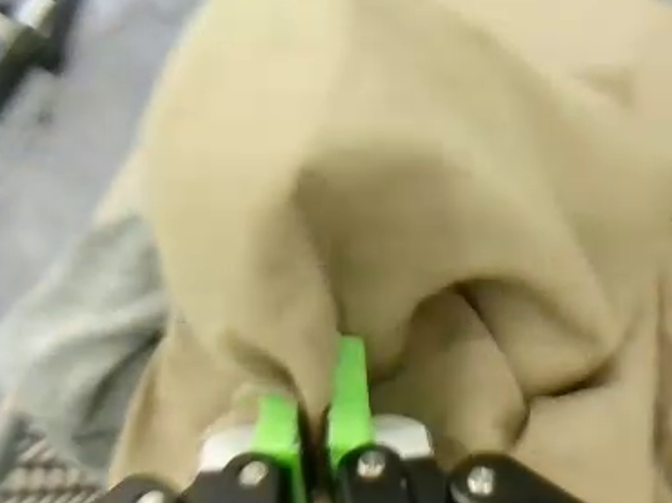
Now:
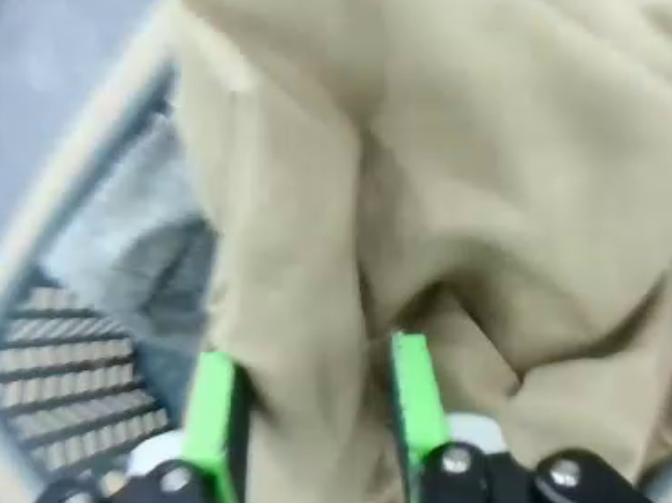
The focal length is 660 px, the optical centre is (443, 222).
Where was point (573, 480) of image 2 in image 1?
on the gripper
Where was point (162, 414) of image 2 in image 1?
out of view
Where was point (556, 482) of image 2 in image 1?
on the gripper
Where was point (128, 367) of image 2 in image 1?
out of view
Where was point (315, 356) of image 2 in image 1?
out of view
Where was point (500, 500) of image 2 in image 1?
on the gripper
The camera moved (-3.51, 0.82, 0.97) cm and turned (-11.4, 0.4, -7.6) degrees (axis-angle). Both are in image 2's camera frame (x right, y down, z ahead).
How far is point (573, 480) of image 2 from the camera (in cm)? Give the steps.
In image 1: it moves with the camera, so can't triangulate
Depth ≈ 9.3 cm
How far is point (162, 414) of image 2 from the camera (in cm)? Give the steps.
In image 1: out of view, so can't triangulate
Depth ≈ 32.4 cm
